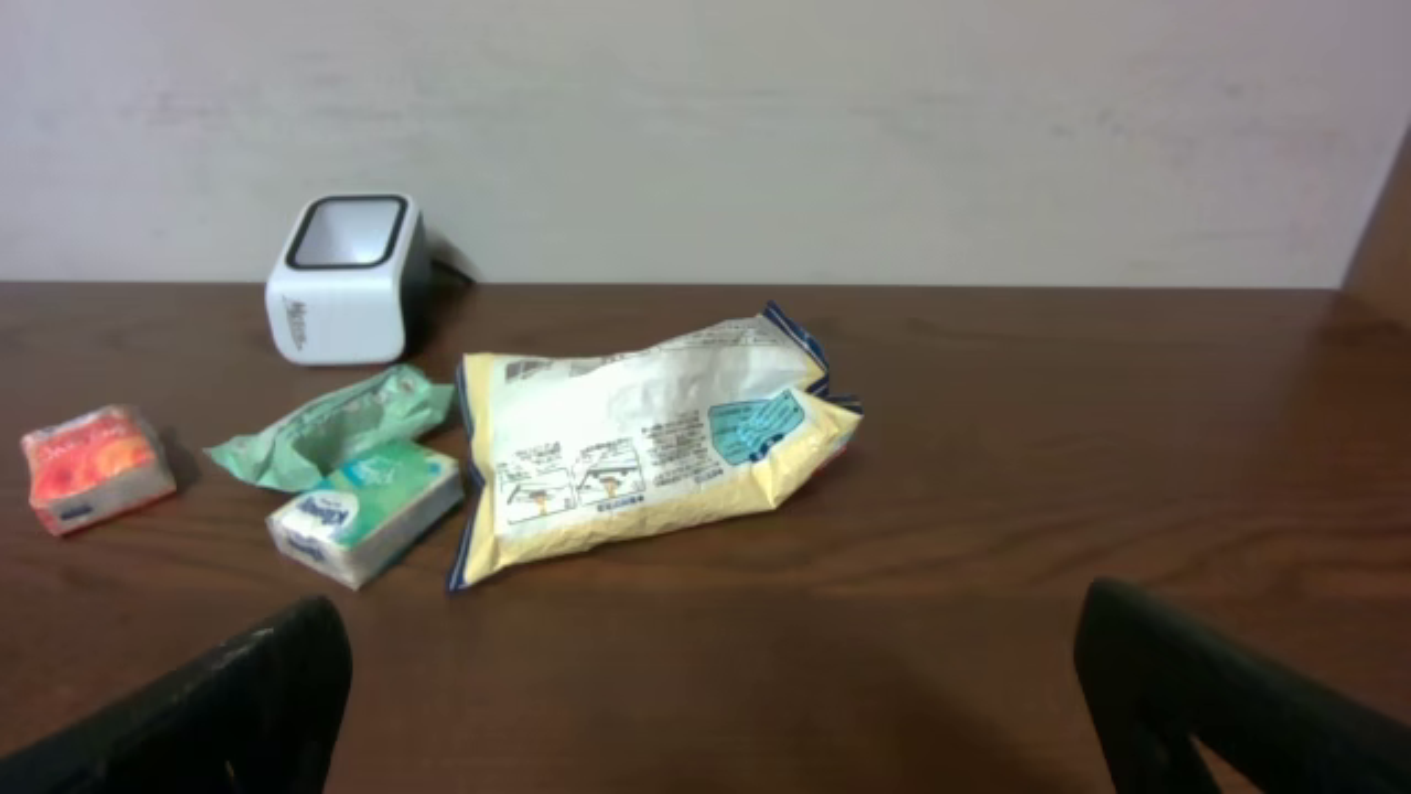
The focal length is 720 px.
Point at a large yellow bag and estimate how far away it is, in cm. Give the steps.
Pixel: (658, 440)
Edge pixels: (472, 469), (827, 378)
Apparent size = √((827 - 472)² + (469 - 378)²) = 366 px
True size ≈ 17.9 cm
Distance = focal length · true size / apparent size = 720 · 17.9 / 366 = 35.2 cm
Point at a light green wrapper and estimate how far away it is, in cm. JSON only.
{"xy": [380, 411], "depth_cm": 39.2}
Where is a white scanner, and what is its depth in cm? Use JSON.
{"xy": [349, 279], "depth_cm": 46.3}
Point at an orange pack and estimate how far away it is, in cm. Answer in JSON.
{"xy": [100, 473], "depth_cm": 34.3}
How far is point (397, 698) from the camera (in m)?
0.269
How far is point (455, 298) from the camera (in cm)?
58.4
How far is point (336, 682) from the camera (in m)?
0.090
